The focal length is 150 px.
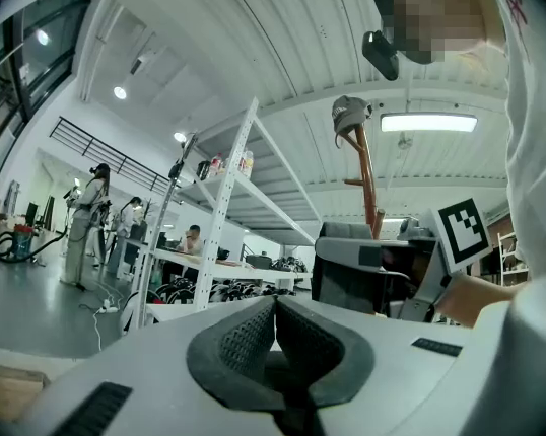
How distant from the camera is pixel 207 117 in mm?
3308

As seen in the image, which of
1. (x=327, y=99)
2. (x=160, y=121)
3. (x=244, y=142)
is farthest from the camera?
(x=160, y=121)

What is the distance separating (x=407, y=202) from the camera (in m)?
2.936

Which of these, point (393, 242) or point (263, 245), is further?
point (263, 245)

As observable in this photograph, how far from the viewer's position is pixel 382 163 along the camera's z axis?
7.328ft

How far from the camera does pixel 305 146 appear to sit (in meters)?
2.264

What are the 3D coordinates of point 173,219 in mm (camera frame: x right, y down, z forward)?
(-3716, 39, 5120)

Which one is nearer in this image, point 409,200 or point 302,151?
point 302,151

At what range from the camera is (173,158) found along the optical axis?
4551 mm

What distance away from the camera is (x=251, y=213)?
1.183m

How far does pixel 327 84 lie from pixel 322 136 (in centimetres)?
76.6

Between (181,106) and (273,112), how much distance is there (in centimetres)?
306.1

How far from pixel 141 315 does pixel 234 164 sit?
1081 mm

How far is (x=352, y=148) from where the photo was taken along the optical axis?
2105mm

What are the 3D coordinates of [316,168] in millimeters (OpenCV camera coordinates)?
(805, -926, 2746)

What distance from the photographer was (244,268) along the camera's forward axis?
688 mm

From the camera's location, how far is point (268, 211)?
1072mm

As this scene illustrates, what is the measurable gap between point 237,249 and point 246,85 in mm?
3691

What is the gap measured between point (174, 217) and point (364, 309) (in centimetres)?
630.4

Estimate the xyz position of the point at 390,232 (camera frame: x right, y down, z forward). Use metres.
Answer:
(3.254, 0.392, 3.639)

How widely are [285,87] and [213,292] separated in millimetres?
2348

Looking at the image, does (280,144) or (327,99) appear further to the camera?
(280,144)

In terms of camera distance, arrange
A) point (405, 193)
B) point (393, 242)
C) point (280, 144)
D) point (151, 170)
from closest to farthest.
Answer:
point (393, 242) < point (280, 144) < point (405, 193) < point (151, 170)
